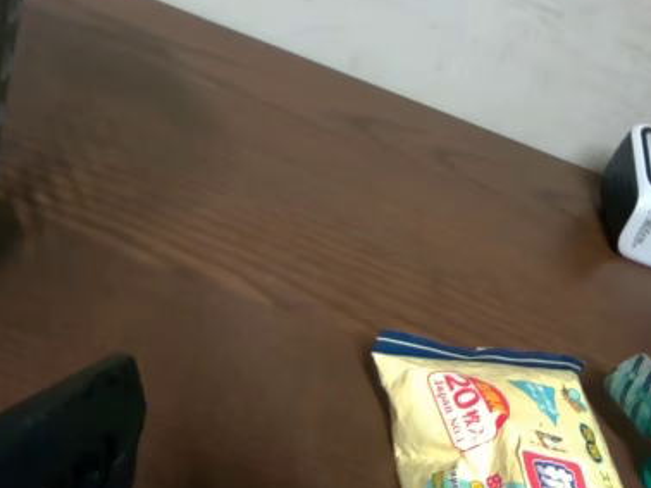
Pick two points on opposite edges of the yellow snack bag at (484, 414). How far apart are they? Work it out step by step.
True size ≈ 10.2 cm
Edges: (393, 414), (593, 414)
Size in pixels = 593 - 393 = 200 px
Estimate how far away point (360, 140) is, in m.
0.501
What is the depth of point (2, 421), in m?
0.070
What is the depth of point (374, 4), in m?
0.568
